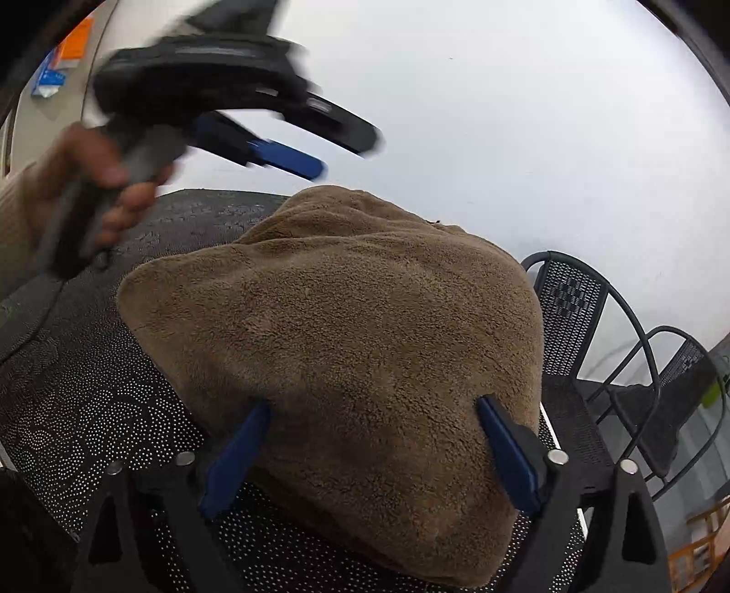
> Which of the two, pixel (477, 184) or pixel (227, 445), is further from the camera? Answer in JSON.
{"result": "pixel (477, 184)"}
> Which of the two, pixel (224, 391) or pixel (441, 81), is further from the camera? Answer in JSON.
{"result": "pixel (441, 81)"}
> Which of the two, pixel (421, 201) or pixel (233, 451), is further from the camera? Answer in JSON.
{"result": "pixel (421, 201)"}
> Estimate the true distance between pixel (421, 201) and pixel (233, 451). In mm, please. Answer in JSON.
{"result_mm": 756}
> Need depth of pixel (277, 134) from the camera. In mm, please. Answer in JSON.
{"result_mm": 662}
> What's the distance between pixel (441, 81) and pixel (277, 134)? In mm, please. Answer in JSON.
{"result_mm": 480}
